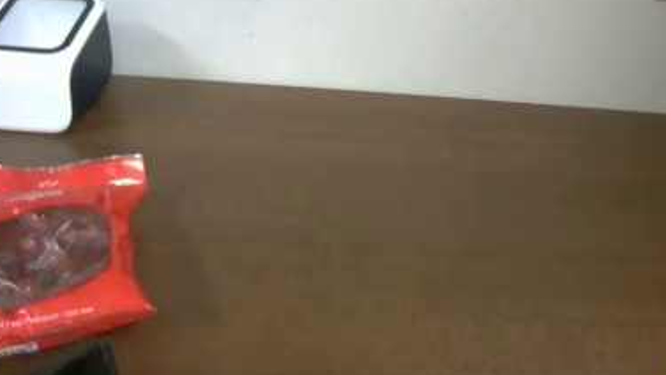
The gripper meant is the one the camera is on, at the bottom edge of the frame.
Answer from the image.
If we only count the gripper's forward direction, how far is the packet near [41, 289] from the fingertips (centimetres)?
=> Something like 17 cm.
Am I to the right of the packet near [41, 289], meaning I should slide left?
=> yes
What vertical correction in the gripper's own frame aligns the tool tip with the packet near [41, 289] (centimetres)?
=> Shift 11 cm down.
